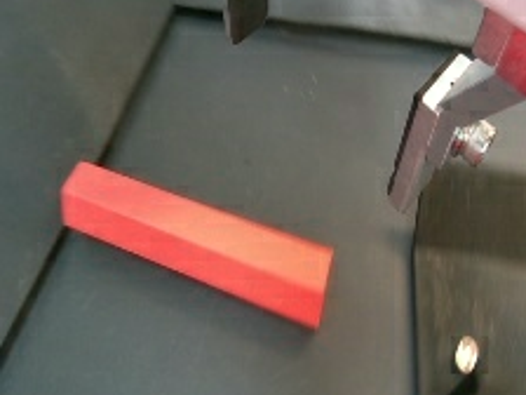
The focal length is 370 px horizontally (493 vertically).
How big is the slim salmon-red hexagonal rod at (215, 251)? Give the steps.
Actual span ≈ 15.0 cm
Edges: (62, 197), (326, 290)
Span in the image = √((326 − 62)² + (290 − 197)²) = 280 px
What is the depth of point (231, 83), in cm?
28.7
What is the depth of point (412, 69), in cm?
29.6
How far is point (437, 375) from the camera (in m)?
0.179
